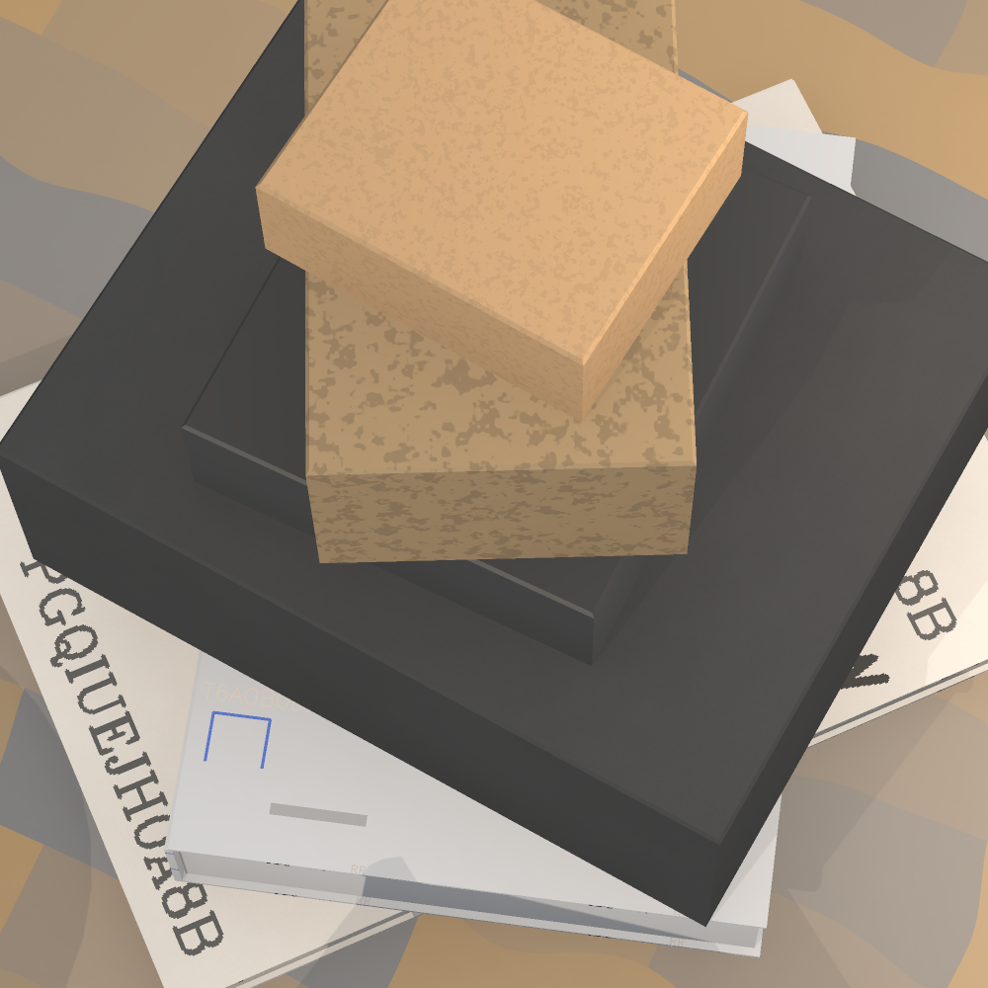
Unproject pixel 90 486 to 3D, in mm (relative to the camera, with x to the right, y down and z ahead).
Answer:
(-91, -2, 801)

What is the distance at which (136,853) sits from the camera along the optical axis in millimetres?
871

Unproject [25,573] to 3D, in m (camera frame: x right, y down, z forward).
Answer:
(-0.119, 0.020, 0.899)

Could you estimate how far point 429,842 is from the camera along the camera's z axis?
842mm

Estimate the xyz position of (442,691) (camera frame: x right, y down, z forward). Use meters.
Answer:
(-0.011, 0.043, 0.782)

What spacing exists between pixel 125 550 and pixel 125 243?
15.0 cm

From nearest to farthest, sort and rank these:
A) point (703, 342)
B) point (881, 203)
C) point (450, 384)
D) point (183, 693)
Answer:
1. point (450, 384)
2. point (703, 342)
3. point (183, 693)
4. point (881, 203)

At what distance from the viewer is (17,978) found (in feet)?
2.857

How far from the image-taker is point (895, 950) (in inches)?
34.29

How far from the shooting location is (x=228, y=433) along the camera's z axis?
77.0cm

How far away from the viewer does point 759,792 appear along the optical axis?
0.793m

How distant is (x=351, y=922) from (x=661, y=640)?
0.128 metres

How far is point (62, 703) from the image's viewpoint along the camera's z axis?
2.906ft

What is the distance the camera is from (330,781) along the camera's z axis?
848mm

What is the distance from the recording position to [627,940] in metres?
0.861

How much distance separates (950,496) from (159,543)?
0.719 feet

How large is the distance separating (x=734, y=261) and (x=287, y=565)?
0.396ft

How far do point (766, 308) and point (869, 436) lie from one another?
1.48 inches

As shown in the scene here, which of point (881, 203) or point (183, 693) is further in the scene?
point (881, 203)

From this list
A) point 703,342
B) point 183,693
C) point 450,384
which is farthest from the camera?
point 183,693

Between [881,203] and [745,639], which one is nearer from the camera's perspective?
[745,639]

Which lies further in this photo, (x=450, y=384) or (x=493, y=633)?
(x=493, y=633)

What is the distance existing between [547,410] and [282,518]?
0.100 metres
